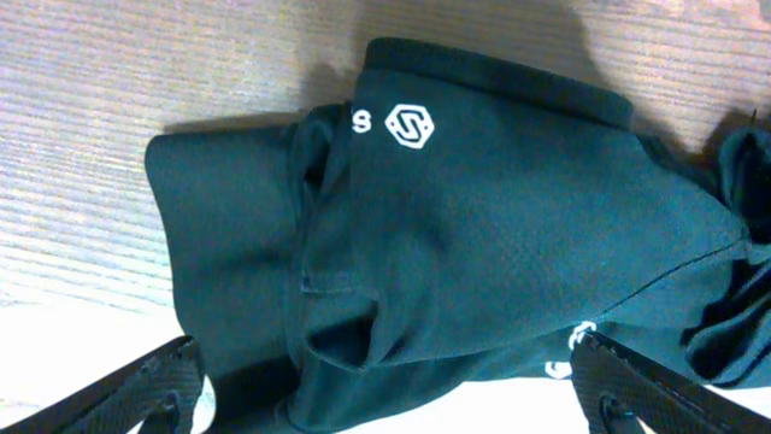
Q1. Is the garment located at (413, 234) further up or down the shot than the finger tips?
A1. up

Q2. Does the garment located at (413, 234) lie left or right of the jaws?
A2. right

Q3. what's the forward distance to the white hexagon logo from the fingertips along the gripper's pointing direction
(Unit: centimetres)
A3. 7.4 cm

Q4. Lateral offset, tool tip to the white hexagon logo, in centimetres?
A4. right by 0.8 cm

